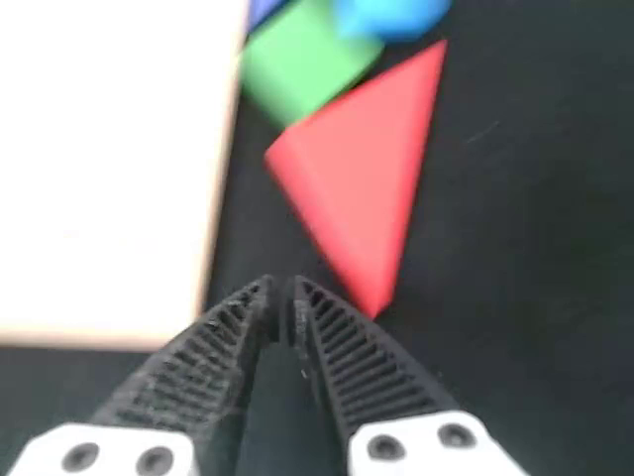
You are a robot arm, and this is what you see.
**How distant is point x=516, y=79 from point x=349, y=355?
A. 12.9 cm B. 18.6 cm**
A.

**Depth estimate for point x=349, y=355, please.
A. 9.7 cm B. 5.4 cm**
A.

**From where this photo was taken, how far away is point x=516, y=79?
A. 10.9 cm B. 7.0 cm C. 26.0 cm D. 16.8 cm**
D.

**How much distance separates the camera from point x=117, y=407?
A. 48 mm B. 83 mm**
B.

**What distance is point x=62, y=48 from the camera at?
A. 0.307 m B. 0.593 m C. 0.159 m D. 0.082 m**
C.

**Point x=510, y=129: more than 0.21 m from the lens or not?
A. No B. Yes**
A.

